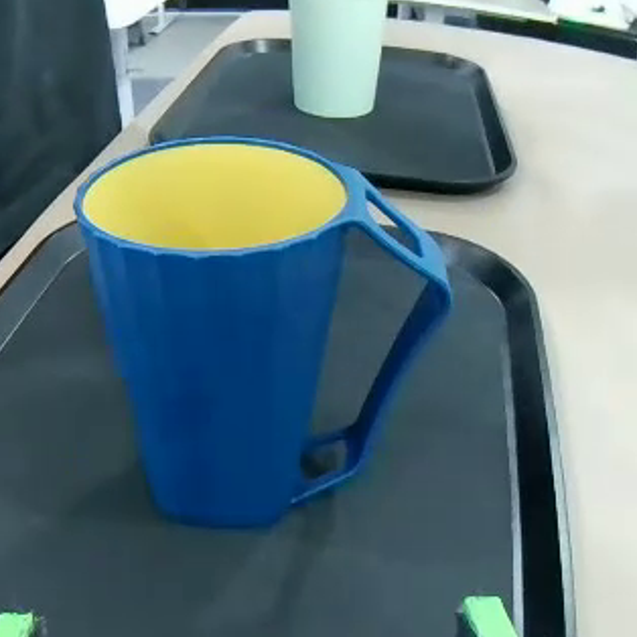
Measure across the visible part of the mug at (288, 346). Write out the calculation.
Physical size ≈ 12.7 cm
Opposite edges: (228, 138), (330, 489)
Apparent size = √((330 − 228)² + (489 − 138)²) = 366 px
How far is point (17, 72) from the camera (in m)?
0.426
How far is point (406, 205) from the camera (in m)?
0.446
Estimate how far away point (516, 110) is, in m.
0.599
